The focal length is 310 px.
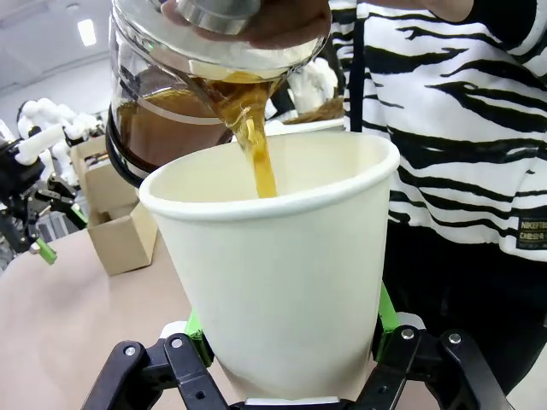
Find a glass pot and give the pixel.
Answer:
(171,112)

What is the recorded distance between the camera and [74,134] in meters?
1.831

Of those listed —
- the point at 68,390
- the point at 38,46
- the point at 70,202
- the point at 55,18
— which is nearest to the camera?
the point at 68,390

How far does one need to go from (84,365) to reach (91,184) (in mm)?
335

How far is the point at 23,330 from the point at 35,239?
16.4 centimetres

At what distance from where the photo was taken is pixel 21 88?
4.419 metres

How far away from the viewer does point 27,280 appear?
1.651ft

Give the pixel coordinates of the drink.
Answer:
(261, 162)

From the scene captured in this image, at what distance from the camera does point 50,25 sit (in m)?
2.495

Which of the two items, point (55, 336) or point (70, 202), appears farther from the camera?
point (70, 202)

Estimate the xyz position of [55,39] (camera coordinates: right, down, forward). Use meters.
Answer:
(-3.062, -2.409, 3.078)

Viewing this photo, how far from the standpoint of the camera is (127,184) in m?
0.526

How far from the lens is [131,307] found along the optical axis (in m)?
0.385

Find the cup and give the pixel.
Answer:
[273,273]

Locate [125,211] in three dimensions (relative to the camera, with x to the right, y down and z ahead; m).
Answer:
(-0.286, -0.001, 0.553)

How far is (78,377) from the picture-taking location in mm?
265

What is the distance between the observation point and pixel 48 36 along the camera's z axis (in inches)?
110.39

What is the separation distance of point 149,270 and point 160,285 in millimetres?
62

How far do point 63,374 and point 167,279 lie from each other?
0.214m

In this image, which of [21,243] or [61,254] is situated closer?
[21,243]
